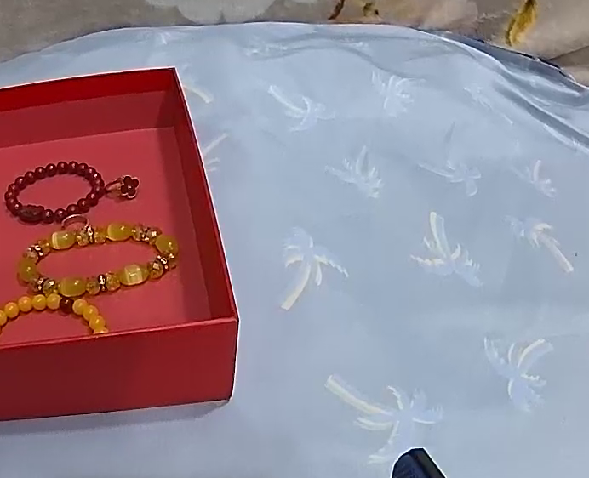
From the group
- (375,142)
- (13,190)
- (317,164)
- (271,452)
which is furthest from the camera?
(375,142)

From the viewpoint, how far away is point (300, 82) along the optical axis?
16.09 inches

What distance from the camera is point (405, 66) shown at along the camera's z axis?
1.436 feet

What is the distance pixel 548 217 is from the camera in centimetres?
35.1

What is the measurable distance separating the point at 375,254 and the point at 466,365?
8.1cm

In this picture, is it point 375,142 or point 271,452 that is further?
point 375,142

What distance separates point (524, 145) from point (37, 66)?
42.2cm

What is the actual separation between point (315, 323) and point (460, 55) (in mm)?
337

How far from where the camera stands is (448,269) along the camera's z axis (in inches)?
11.43

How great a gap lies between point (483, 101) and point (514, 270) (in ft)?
0.635

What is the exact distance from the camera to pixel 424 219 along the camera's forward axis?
0.323 metres

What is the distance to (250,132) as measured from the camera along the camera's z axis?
374mm

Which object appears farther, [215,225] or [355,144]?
[355,144]

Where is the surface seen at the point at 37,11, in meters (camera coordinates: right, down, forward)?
(-0.244, -0.241, 0.453)

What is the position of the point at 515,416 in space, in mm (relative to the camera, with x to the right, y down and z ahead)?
(105, 76, 219)

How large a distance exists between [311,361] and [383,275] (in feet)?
0.235

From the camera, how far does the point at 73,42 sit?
462mm

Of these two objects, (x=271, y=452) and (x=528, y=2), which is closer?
(x=271, y=452)

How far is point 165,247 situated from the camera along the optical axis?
266mm

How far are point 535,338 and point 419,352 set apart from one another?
74 mm

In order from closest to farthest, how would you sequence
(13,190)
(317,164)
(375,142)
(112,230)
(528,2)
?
(112,230) < (13,190) < (317,164) < (375,142) < (528,2)

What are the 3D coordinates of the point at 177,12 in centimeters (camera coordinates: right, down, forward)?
(-10.9, -23.7, 50.0)

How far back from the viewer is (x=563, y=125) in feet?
1.473
